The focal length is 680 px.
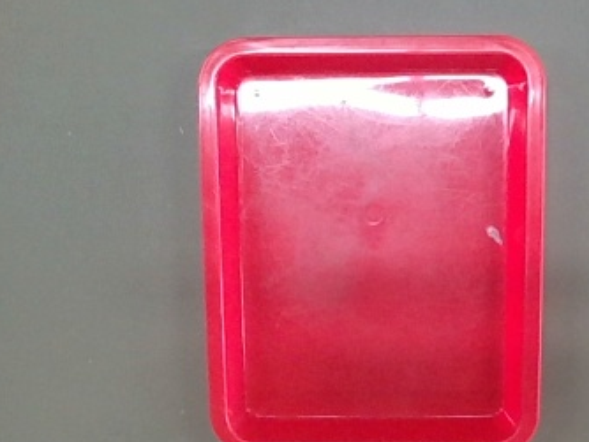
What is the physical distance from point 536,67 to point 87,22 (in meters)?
0.358

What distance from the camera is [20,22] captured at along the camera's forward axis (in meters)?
0.586

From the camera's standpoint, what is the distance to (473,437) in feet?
1.757

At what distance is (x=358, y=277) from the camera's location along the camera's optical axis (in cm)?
55.9

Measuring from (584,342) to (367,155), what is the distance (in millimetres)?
236

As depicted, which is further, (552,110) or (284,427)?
(284,427)

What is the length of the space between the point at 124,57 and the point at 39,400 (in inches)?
11.83

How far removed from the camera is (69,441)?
2.006 feet

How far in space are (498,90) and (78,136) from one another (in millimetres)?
343

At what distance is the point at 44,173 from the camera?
1.947 feet

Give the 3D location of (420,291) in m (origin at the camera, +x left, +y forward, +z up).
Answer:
(-0.104, 0.552, -0.058)

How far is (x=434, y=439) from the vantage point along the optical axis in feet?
1.767

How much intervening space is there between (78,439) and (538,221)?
0.430 metres

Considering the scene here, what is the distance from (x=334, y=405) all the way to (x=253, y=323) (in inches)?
3.84

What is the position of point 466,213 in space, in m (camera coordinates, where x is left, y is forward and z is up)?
(-0.139, 0.541, 0.006)

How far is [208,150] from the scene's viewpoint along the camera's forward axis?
0.539 meters

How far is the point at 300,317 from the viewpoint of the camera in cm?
56.9

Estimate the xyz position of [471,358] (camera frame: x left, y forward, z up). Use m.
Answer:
(-0.147, 0.550, -0.114)

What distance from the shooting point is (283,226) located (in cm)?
56.5

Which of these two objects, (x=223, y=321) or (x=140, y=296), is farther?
(x=140, y=296)

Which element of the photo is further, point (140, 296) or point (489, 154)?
point (140, 296)
